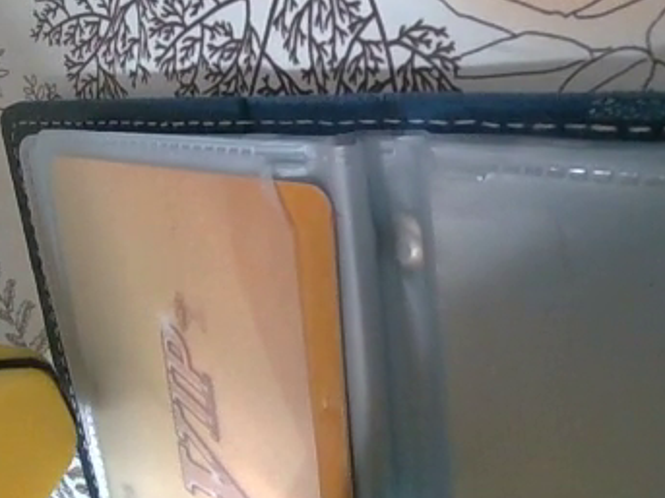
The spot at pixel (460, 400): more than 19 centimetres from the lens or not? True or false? False
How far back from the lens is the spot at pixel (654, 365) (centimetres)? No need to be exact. 7 centimetres
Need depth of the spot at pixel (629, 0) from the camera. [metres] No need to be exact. 0.07 metres
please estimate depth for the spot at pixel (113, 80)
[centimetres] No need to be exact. 12 centimetres
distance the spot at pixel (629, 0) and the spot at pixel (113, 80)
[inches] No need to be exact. 3 inches
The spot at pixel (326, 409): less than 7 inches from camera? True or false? True
